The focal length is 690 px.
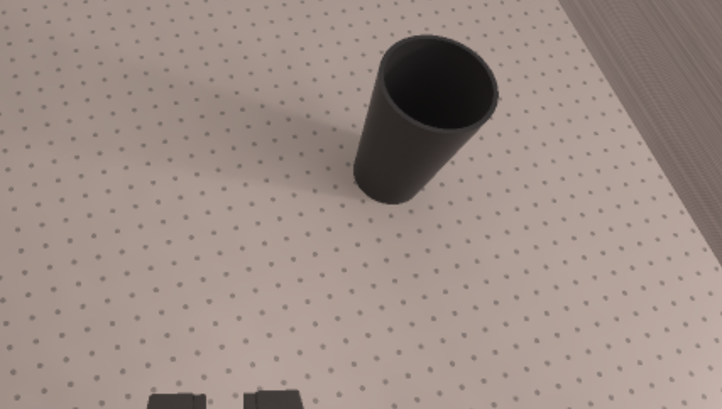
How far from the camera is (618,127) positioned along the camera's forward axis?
586 millimetres

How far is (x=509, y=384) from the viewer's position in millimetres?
457

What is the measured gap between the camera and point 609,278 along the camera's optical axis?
515 mm

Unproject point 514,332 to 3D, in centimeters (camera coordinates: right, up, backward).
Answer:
(9.8, -8.4, -47.6)

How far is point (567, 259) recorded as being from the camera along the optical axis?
514 millimetres

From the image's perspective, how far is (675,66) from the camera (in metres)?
0.931

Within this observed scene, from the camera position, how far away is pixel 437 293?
1.559 feet

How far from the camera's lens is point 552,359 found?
0.474m

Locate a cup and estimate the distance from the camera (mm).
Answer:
[432, 97], 476 mm

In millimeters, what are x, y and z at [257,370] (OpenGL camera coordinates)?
(-64, -102, -418)

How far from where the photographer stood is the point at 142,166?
46.4 centimetres
